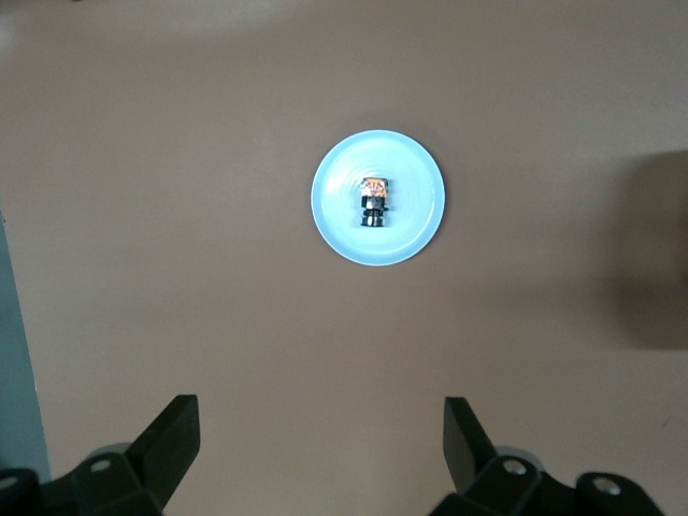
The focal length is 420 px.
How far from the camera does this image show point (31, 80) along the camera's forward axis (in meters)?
0.67

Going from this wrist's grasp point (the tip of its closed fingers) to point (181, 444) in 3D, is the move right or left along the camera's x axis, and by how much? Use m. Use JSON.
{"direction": "left", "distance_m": 0.044}

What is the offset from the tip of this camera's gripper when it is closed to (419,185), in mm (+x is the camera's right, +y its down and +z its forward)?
(109, -168, 406)

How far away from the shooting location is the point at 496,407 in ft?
1.98

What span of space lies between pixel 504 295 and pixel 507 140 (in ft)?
0.69

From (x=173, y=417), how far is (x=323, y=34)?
57.4 cm

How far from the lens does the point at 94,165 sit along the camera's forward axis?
0.67 m

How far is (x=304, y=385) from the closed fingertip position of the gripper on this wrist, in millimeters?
514

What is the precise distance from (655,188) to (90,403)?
94.8cm

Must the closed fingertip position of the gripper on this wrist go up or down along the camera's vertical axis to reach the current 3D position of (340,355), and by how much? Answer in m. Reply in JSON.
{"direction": "down", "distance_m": 0.079}

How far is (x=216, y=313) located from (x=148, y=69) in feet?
1.28

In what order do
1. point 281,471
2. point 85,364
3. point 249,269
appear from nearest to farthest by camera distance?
point 249,269 < point 281,471 < point 85,364

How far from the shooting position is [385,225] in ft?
1.94

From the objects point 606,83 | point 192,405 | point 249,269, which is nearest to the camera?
point 192,405

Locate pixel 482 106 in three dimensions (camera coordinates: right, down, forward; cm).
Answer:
(17.8, -20.6, 54.9)

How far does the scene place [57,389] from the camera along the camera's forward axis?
75.5cm

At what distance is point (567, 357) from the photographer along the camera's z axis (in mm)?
575

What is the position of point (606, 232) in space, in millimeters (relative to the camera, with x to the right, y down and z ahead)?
(340, -39, 542)

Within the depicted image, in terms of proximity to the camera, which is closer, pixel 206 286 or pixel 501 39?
pixel 501 39

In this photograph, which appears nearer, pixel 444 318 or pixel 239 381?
pixel 444 318

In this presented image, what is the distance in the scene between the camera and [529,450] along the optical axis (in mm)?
604

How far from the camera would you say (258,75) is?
1.967 feet

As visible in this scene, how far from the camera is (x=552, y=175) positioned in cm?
54.4

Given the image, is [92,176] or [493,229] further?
[92,176]

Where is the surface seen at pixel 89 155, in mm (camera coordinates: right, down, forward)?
(-418, -175, 671)

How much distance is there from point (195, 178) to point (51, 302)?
0.36 m
